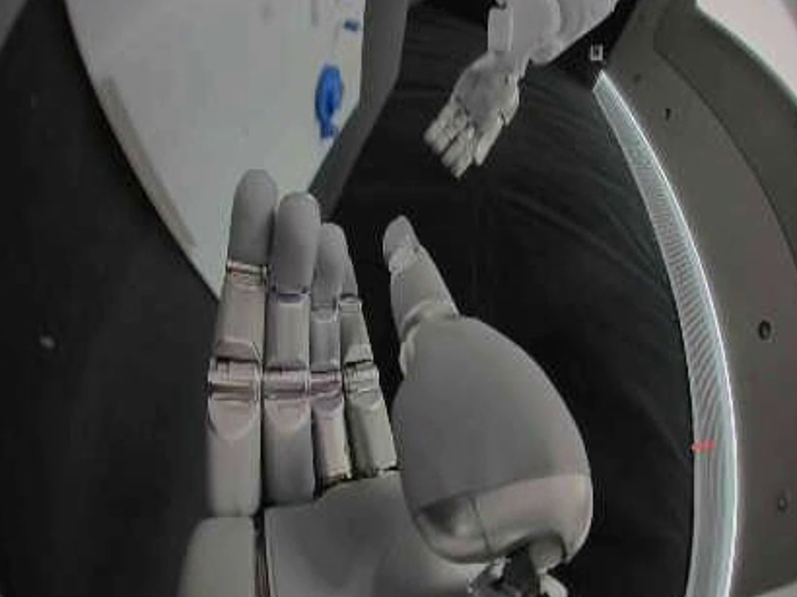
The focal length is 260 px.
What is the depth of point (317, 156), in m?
0.31
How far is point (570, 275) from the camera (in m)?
0.89
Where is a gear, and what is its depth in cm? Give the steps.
Pixel: (327, 102)
Opposite edges: (329, 65), (329, 139)
Size in the image = 139 - 65 = 74 px
Physical size ≈ 7.5 cm
Depth = focal length * physical size / size in the image = 260 * 7.5 / 74 = 26.4 cm
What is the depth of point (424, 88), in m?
1.27
